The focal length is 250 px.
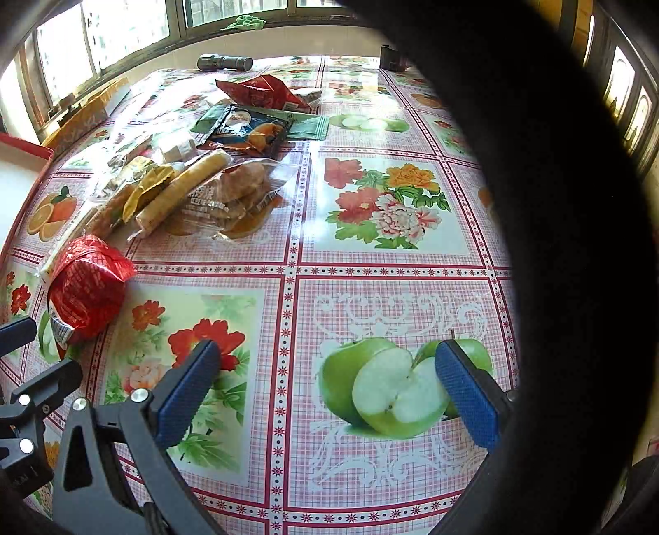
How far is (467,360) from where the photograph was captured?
3.32 inches

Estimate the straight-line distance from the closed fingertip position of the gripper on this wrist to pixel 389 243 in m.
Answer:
0.065

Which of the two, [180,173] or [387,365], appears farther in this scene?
[180,173]

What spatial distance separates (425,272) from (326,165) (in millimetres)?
112

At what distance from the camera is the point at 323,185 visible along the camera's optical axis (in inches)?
6.75

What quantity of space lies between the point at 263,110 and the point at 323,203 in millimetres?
134

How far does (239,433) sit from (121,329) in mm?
93

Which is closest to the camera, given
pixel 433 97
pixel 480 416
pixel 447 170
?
pixel 480 416

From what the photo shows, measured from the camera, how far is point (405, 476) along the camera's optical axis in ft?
0.254

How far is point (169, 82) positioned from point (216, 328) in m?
0.523

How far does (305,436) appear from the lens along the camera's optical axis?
0.295 ft

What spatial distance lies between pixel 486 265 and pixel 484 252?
0.010 metres

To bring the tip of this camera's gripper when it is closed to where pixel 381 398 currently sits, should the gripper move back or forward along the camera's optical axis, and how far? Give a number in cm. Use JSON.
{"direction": "back", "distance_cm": 3.0}

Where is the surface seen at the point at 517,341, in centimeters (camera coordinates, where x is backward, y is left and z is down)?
(-10.9, -10.7, 3.9)

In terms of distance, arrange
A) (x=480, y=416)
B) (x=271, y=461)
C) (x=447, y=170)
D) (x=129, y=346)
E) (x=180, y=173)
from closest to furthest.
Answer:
(x=480, y=416) < (x=271, y=461) < (x=129, y=346) < (x=180, y=173) < (x=447, y=170)

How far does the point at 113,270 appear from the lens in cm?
9.8

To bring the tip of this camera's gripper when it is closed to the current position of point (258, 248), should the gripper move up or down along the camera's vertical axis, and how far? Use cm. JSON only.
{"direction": "up", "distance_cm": 5.0}

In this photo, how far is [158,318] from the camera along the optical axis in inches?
4.57

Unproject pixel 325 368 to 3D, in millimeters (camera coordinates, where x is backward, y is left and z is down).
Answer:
(-107, 1, 43)

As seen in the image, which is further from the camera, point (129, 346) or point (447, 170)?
point (447, 170)

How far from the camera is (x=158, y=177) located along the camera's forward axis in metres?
0.130

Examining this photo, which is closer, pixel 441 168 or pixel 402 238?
pixel 402 238

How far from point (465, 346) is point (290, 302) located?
0.091 metres

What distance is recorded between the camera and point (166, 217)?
142 mm

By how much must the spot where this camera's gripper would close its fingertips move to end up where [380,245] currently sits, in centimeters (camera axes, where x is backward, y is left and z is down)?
(-1.3, -2.9, -5.2)

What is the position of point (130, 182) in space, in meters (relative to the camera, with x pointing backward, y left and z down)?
(-0.146, 0.155, -0.070)

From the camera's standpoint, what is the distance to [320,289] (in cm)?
12.8
